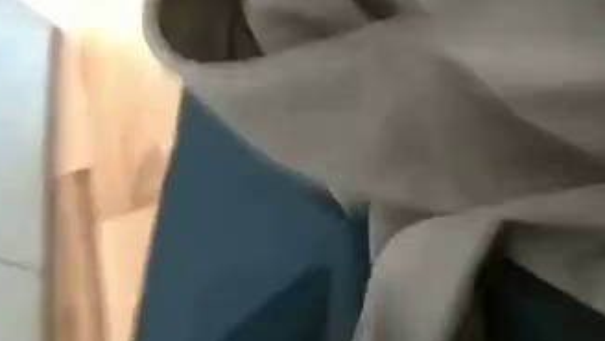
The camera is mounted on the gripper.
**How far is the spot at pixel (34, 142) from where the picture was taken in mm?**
309

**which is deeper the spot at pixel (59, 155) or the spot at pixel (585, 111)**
spot at pixel (59, 155)

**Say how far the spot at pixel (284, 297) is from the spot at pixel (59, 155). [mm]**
269

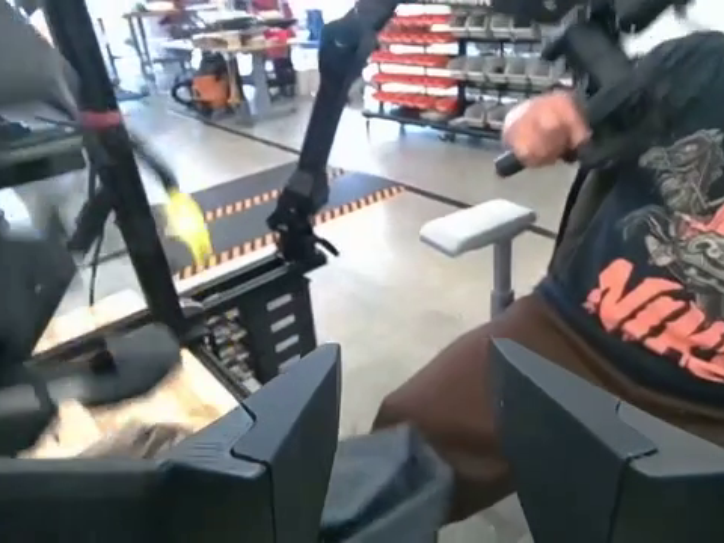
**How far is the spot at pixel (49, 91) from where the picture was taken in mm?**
183

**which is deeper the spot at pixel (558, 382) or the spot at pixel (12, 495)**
spot at pixel (558, 382)

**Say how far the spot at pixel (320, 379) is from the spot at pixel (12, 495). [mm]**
51

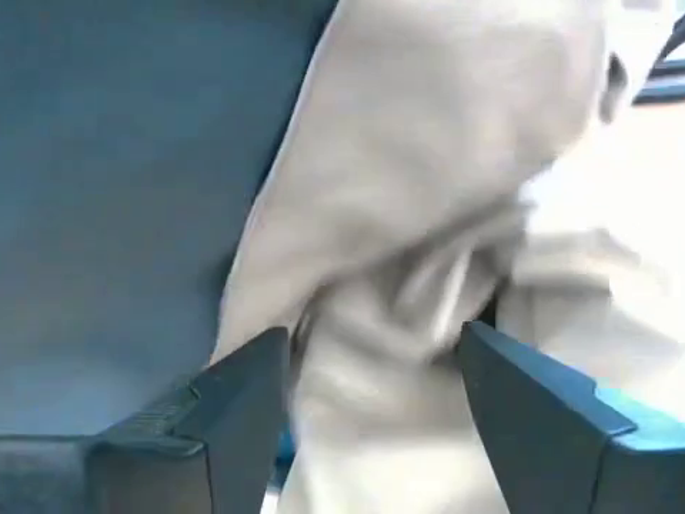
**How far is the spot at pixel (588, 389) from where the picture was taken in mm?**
71

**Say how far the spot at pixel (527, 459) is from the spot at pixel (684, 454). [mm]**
33

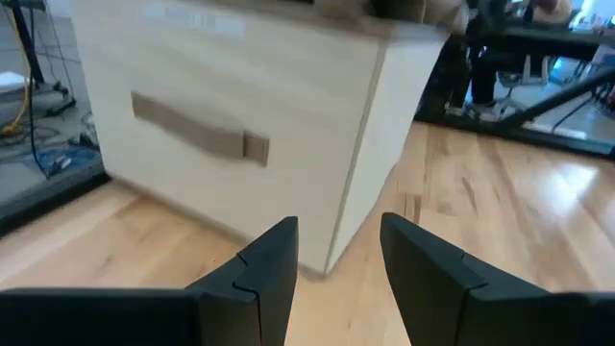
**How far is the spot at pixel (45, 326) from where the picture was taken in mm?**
34

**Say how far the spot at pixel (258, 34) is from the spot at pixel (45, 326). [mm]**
204

